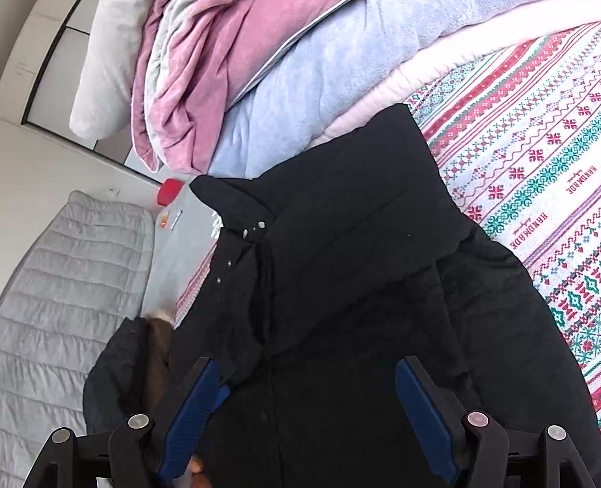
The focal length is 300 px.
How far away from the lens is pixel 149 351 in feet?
2.179

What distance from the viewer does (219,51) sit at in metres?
0.360

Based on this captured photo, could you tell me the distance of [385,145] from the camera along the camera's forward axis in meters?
0.346

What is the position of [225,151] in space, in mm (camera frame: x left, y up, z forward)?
(140, 176, 529)

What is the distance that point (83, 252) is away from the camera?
48.10 inches

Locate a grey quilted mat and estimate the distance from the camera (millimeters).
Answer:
(57, 306), 944 millimeters

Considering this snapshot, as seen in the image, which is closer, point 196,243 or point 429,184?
point 429,184

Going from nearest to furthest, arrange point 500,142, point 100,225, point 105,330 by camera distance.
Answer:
point 500,142 → point 105,330 → point 100,225

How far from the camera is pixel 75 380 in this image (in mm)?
768

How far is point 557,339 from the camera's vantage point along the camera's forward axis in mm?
144

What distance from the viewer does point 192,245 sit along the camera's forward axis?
0.923 metres

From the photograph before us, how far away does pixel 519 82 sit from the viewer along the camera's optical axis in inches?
9.67

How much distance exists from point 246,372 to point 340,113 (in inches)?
16.56

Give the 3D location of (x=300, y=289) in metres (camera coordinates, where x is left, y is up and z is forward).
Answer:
(-0.001, -0.056, 0.368)

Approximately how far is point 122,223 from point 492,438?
1.817m

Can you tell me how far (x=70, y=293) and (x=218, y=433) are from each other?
3.643 ft

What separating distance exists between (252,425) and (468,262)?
334mm

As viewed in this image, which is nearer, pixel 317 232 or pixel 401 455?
pixel 401 455
